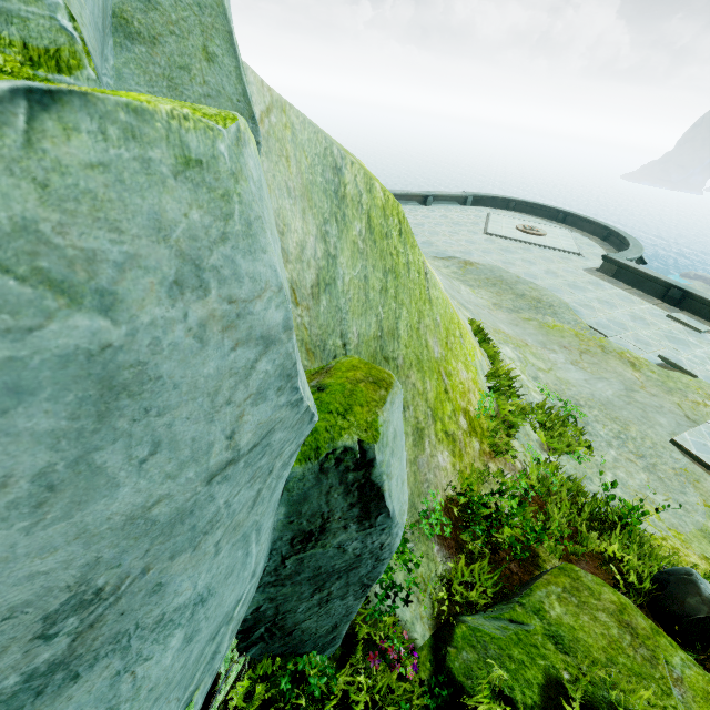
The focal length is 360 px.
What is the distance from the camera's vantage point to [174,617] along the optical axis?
149cm

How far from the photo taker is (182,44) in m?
1.75

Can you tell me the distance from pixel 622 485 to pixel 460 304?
5.73m

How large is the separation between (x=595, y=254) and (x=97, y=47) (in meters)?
25.6

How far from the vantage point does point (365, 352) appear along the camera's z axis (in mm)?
4188

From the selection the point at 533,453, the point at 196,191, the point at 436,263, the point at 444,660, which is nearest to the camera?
the point at 196,191

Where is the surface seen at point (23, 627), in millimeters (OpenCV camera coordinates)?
(-886, 729, 950)

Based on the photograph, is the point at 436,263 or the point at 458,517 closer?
the point at 458,517

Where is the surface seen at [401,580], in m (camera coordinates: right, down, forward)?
(0.55, 2.72, 4.27)

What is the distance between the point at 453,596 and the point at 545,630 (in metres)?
1.02

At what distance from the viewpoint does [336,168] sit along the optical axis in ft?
11.8

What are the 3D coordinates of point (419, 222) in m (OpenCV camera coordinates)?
(4.02, -8.20, 21.97)

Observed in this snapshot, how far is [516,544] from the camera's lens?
4.57 m

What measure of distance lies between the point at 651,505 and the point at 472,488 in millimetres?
4100

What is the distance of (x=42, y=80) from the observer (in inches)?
36.6

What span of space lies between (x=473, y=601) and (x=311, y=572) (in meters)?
2.78

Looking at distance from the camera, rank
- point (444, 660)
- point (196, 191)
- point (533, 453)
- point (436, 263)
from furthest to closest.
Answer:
point (436, 263) > point (533, 453) > point (444, 660) > point (196, 191)

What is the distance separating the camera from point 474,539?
4820 mm

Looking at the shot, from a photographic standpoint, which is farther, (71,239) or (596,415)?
(596,415)

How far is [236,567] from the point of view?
1853 mm

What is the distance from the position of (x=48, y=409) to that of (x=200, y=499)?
0.65m

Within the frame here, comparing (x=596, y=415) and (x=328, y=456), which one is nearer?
(x=328, y=456)

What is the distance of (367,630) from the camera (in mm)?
3729
